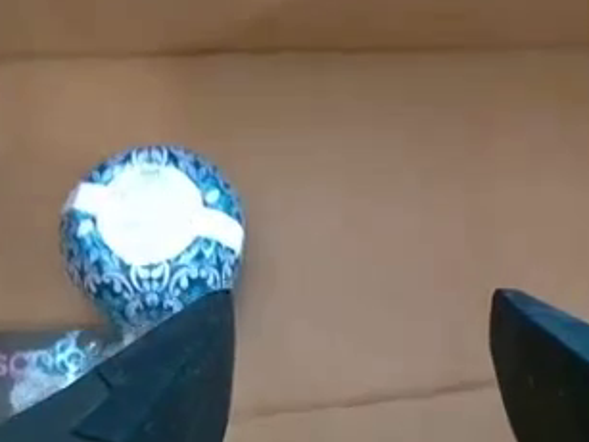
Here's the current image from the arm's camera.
Which has the lower depth value, the blue-and-white patterned ball at <152, 235> or the dark printed packet at <12, 383>?
(A) the dark printed packet
(B) the blue-and-white patterned ball
B

Which has the lower depth value, the spot at pixel <469, 220> or the spot at pixel <23, 360>?
(A) the spot at pixel <469, 220>
(B) the spot at pixel <23, 360>
B

Which has the lower depth value, the spot at pixel <588, 369> or the spot at pixel <405, 93>?
(A) the spot at pixel <405, 93>
(B) the spot at pixel <588, 369>
B

In this picture, how far from the camera is the spot at pixel <68, 24>?
(A) 40.6 cm
(B) 67.2 cm
(C) 24.6 cm
C

What is the depth value of the spot at pixel <242, 329>?
(A) 90.3 cm
(B) 47.1 cm
(C) 24.5 cm
C

The dark printed packet at <12, 383> to the blue-and-white patterned ball at <152, 235>, how far?
(A) 1.8 cm
(B) 18.7 cm
(C) 3.9 cm
(D) 8.5 cm
D

